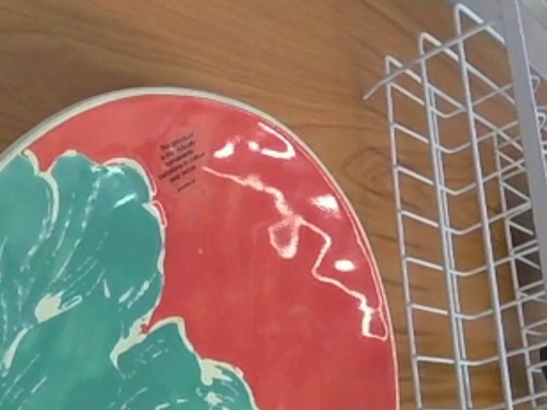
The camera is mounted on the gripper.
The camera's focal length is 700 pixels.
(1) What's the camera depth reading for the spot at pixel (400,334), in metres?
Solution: about 0.446 m
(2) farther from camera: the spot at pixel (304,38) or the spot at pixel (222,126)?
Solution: the spot at pixel (304,38)
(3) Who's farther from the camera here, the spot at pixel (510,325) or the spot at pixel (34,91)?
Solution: the spot at pixel (510,325)
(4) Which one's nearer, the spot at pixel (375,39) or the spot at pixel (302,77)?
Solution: the spot at pixel (302,77)
